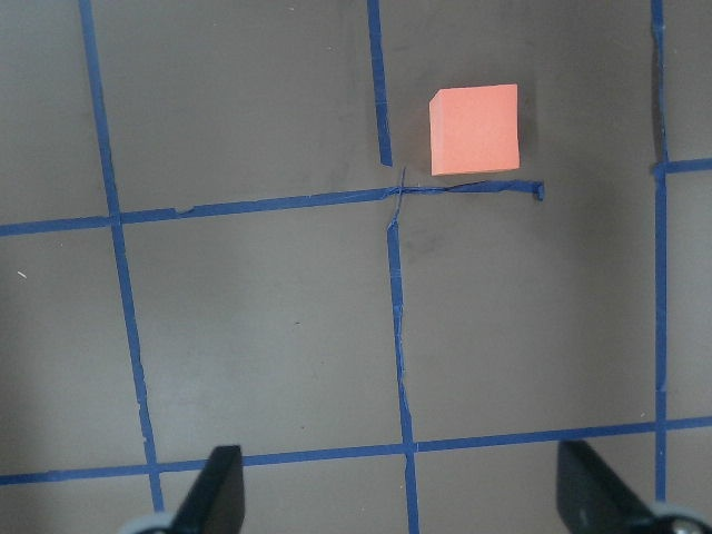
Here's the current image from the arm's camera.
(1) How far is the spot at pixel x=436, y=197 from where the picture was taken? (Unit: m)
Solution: Approximately 0.457 m.
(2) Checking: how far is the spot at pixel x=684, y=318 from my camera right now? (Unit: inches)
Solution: It's roughly 18.5 in from the lens.
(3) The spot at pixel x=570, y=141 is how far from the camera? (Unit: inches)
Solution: Looks like 17.7 in.
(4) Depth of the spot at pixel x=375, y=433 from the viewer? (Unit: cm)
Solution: That's 48.8 cm.
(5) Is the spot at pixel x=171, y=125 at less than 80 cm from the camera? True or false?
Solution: True.
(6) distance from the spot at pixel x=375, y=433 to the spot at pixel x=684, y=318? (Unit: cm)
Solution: Looks like 30.3 cm.
